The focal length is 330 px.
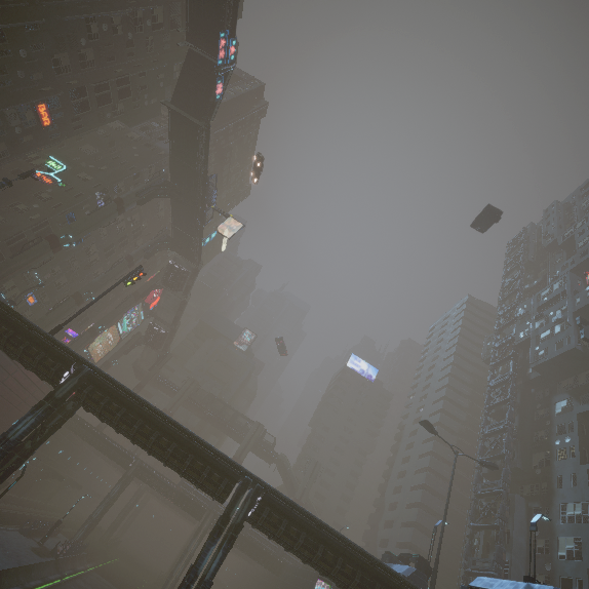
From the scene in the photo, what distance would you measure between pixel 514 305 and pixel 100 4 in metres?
67.6

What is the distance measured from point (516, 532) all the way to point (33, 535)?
50.8 m

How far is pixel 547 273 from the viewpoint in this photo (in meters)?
56.2

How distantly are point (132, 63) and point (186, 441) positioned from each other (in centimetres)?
4422

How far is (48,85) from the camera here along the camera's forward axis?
3395cm

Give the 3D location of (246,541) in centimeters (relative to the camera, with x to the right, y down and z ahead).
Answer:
(-696, 3613, 4648)

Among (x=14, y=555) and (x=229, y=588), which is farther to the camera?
(x=229, y=588)

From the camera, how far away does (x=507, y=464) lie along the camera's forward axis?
36.4 meters

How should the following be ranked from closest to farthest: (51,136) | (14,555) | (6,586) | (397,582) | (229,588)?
(397,582) → (6,586) → (14,555) → (51,136) → (229,588)

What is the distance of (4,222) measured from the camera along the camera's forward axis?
125 feet

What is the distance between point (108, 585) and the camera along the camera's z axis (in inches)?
1642

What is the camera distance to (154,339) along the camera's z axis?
62877mm

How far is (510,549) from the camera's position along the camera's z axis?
101 feet

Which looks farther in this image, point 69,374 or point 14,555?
point 14,555

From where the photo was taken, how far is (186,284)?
192ft

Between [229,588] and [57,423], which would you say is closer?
[57,423]

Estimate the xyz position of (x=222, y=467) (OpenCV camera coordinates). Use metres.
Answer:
(-4.60, 11.06, 20.49)

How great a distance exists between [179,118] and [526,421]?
55502mm

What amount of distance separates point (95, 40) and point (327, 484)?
290ft

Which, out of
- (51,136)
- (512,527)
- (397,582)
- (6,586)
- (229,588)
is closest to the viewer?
(397,582)

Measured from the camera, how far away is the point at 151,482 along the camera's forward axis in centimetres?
4793

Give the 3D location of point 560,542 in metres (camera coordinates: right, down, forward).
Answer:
(24.24, 22.62, 28.70)

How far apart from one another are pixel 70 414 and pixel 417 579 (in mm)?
27866
